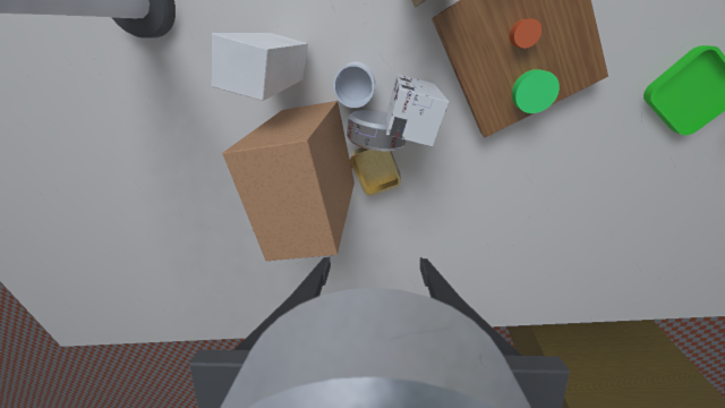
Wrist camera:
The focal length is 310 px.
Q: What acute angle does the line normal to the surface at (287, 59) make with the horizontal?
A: 0 deg
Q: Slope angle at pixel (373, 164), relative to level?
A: 0 deg
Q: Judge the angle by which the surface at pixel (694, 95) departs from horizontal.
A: 0 deg
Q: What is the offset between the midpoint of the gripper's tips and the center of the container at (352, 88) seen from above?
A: 2.4 inches
